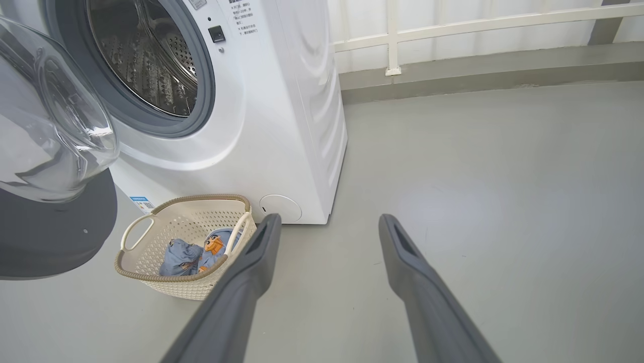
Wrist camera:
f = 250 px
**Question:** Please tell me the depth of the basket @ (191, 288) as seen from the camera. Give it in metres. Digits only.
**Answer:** 0.454

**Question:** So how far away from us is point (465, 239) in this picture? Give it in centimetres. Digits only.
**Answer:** 51.4

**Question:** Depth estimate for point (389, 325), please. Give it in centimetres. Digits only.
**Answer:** 42.1

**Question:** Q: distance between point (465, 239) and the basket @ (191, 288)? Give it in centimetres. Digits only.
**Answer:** 54.9

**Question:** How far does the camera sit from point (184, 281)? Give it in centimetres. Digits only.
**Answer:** 42.6

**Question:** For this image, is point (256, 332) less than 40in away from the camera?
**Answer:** Yes

